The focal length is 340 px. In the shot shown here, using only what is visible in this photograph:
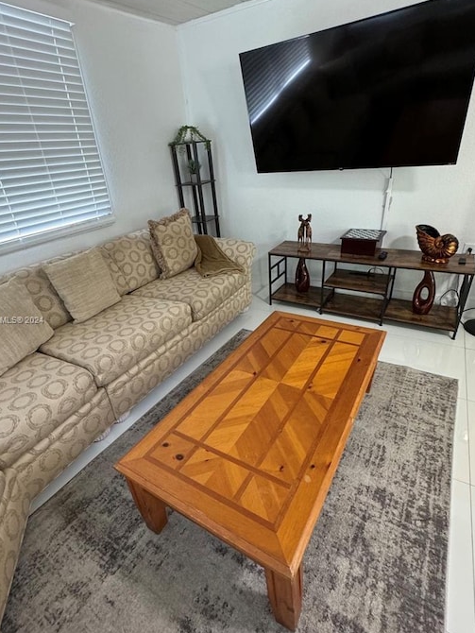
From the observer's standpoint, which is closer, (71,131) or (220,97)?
(71,131)

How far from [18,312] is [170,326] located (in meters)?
0.84

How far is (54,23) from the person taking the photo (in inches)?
87.2

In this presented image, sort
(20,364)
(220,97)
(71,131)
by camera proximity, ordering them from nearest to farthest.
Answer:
(20,364)
(71,131)
(220,97)

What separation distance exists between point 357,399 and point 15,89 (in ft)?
8.57

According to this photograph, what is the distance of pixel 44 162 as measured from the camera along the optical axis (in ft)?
7.51

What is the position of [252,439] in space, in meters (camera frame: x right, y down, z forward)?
(0.05, 0.45, 1.26)

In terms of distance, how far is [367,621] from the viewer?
1.10 meters

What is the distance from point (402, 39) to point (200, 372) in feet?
7.82

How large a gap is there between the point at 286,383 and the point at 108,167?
2277 millimetres

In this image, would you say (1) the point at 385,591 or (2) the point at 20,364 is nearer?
(1) the point at 385,591

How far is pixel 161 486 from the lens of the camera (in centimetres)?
112

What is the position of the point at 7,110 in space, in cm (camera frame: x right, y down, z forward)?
(-140, -125, 205)

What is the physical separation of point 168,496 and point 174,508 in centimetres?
4

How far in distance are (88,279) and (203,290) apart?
78cm

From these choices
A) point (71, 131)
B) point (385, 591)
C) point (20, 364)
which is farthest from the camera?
point (71, 131)

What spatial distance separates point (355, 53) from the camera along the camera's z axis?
2.24m

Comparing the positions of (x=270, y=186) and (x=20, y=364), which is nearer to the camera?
(x=20, y=364)

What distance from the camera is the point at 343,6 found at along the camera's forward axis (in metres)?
2.46

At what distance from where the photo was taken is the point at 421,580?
119 cm

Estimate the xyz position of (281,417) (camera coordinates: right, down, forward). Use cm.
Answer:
(17, 39, 135)

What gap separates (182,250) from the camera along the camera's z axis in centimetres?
280

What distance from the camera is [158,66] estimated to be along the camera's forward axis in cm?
300
